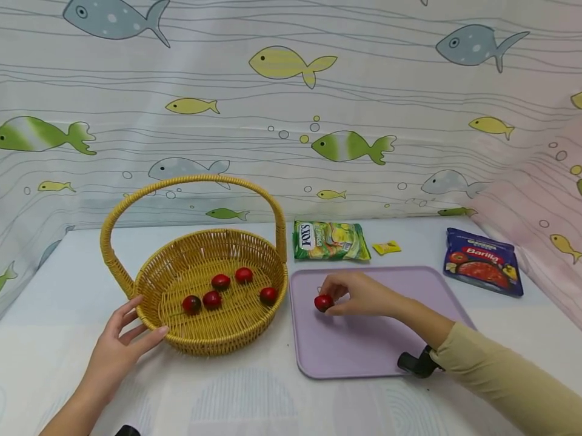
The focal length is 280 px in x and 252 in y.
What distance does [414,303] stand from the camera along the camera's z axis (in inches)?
15.84

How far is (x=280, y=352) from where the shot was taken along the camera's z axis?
1.475ft

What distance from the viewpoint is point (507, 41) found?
1.694 ft

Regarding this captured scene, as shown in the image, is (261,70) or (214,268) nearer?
(261,70)

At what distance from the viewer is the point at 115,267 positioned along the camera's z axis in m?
0.371

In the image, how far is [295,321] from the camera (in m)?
0.489

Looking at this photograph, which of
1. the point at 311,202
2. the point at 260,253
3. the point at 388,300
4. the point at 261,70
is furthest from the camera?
the point at 311,202

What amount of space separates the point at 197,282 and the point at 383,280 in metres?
0.364

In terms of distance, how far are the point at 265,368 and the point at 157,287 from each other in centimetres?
24.7

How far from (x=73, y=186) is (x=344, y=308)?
589 millimetres

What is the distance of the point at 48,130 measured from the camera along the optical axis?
1.613 ft

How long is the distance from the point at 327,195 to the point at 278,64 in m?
0.309

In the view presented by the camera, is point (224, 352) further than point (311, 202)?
No

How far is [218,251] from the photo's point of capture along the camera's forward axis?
0.584 m

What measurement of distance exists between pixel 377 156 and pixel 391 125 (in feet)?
0.239

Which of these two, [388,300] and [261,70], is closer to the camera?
[388,300]

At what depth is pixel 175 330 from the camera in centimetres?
45.9

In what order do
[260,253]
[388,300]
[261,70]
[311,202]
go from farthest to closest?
[311,202], [260,253], [261,70], [388,300]

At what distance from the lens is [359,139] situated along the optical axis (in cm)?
58.6

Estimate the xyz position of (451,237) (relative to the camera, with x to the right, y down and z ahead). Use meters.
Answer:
(0.368, 0.051, 0.676)

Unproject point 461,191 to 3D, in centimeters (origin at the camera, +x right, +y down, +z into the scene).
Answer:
(40.0, -7.0, 69.5)

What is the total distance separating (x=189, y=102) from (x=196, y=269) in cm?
35.0

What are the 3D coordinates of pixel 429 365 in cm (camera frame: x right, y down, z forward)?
(18.3, 21.9, 39.0)
